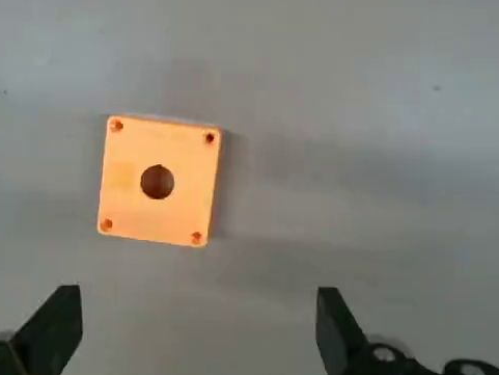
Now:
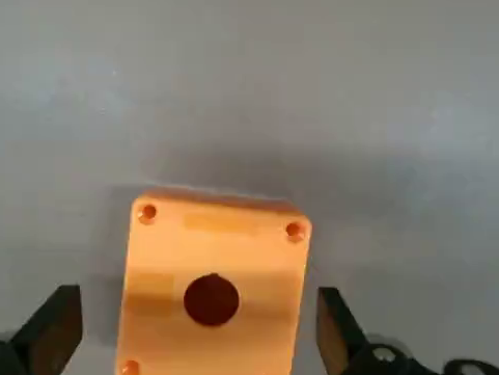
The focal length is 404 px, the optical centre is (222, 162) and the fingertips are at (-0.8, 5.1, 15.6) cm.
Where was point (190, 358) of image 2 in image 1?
[144, 218]
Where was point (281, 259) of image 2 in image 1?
[202, 155]
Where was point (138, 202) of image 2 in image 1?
[111, 118]
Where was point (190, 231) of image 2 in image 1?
[144, 137]
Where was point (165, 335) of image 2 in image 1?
[128, 203]
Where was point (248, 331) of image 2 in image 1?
[180, 201]
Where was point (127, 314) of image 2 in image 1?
[104, 190]
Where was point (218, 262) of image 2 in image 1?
[161, 157]
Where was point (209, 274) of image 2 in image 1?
[156, 165]
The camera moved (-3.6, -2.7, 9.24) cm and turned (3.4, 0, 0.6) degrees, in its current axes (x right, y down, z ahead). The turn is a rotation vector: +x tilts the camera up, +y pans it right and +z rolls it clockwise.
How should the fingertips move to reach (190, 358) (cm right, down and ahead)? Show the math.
Same point in image 1: (144, 218)
Lens distortion: small
With the camera's turn undone = (144, 218) rotated by (-3.4, 0, -0.6) degrees = (144, 243)
Disparity in y = 243 - 358 = -115 px
Pixels from centre = 243 - 162 = 81 px
Depth = (focal length * move down - pixels from centre * move ahead) / disparity = (404 * (-2.7) - 81 * 9.24) / (-115) = (-1090.8 - 748.44) / (-115) = -1839.24 / (-115) = 16.0 cm
Right of the camera = (x - centre x) * depth / focal length = (190 - 222) * 16.0 / 404 = -1.3 cm
Down from the camera = (y - centre y) * depth / focal length = (358 - 162) * 16.0 / 404 = 7.8 cm
Offset = (right, down, depth) - fingertips = (-1.3, 7.8, 16.0) - (-0.8, 5.1, 15.6) = (-0.5, 2.7, 0.4) cm
Would the fingertips close on that exact spot? no
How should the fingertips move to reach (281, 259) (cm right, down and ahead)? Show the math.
Same point in image 1: (202, 155)
Lens distortion: small
With the camera's turn undone = (202, 155) rotated by (-3.4, 0, -0.6) degrees = (202, 179)
Disparity in y = 179 - 259 = -80 px
Pixels from centre = 179 - 162 = 17 px
Depth = (focal length * move down - pixels from centre * move ahead) / disparity = (404 * (-2.7) - 17 * 9.24) / (-80) = (-1090.8 - 157.08) / (-80) = -1247.88 / (-80) = 15.6 cm
Right of the camera = (x - centre x) * depth / focal length = (281 - 222) * 15.6 / 404 = 2.3 cm
Down from the camera = (y - centre y) * depth / focal length = (259 - 162) * 15.6 / 404 = 3.7 cm
Offset = (right, down, depth) - fingertips = (2.3, 3.7, 15.6) - (-0.8, 5.1, 15.6) = (3.1, -1.4, 0.0) cm
Would the fingertips close on that exact spot? maybe
